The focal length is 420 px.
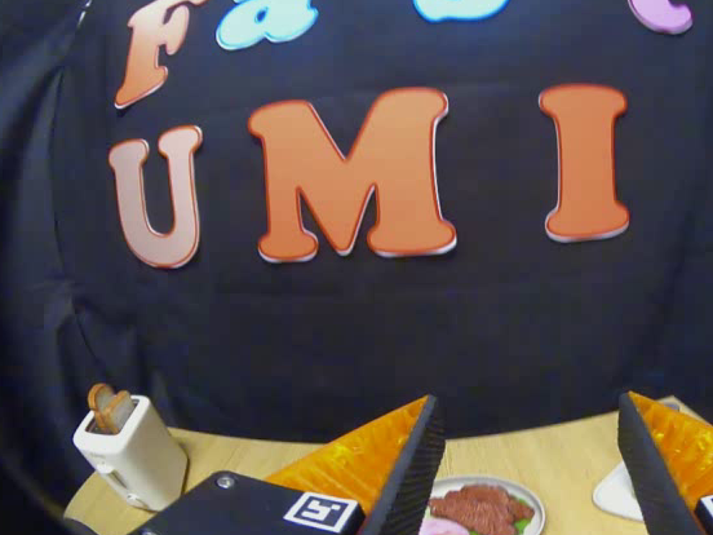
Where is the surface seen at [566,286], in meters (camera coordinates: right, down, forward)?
(0.371, 0.044, 0.691)

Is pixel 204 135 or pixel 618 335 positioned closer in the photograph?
pixel 618 335

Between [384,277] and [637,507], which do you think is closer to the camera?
[637,507]

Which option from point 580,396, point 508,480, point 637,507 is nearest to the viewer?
point 637,507

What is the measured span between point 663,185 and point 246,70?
841mm

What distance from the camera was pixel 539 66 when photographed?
0.600 m

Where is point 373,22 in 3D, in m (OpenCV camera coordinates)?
(-0.012, -0.492, 0.651)

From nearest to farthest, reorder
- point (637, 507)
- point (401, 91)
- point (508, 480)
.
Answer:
point (637, 507) < point (508, 480) < point (401, 91)

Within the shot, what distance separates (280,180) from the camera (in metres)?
0.755

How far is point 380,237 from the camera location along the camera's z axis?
0.738m

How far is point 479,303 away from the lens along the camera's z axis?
0.731 meters

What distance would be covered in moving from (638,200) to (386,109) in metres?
0.491

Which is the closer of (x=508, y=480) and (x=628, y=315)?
(x=508, y=480)

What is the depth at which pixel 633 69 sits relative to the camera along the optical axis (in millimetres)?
558

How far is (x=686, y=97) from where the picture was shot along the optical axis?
545 mm

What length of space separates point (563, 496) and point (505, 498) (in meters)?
0.089

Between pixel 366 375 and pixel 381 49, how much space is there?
688 millimetres

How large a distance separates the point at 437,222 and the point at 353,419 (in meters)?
0.502

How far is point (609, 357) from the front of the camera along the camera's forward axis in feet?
2.347

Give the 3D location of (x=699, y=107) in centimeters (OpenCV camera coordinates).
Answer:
(61.6, -34.9, 54.3)

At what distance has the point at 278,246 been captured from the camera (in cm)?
78.8

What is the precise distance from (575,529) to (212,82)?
1.037m

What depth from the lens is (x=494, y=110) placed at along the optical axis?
2.095ft
